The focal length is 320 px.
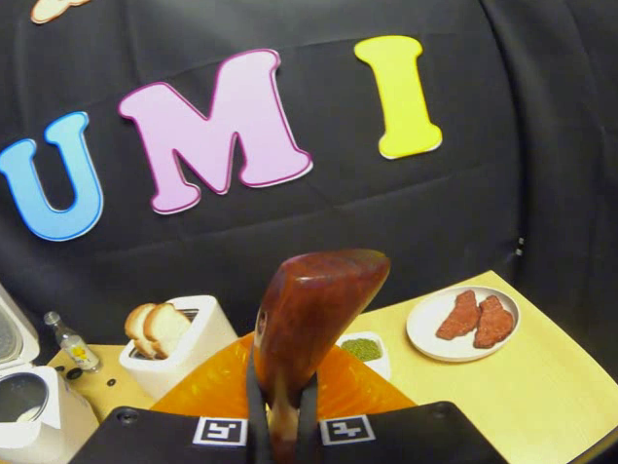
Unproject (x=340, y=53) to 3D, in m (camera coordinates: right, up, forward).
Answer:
(0.074, 0.408, 0.535)

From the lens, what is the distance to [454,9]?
0.52 metres

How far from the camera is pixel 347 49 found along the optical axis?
1.753 feet

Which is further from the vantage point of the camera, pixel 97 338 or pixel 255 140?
pixel 97 338

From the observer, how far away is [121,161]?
21.24 inches

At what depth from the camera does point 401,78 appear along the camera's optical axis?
569 mm

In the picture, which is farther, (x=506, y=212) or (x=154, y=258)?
(x=506, y=212)

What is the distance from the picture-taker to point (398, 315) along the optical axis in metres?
0.58

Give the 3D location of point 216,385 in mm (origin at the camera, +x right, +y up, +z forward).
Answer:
(-30, -62, 93)

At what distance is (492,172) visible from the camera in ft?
2.23

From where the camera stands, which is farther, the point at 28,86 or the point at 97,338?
the point at 97,338

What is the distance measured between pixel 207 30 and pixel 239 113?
0.22 metres

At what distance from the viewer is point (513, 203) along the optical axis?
2.371 ft

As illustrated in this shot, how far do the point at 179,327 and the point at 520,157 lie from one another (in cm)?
89.9

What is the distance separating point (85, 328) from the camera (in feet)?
2.17

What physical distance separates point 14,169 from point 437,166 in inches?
40.13

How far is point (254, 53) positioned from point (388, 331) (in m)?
0.66

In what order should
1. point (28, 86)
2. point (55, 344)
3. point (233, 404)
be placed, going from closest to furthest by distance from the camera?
point (233, 404)
point (28, 86)
point (55, 344)

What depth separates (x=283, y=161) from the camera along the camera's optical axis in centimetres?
59.4

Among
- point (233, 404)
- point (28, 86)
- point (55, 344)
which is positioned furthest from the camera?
point (55, 344)

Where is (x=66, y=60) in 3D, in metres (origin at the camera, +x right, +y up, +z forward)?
(-0.534, 0.414, 0.425)

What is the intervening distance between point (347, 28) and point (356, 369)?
679 mm

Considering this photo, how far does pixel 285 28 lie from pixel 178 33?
22.4 centimetres
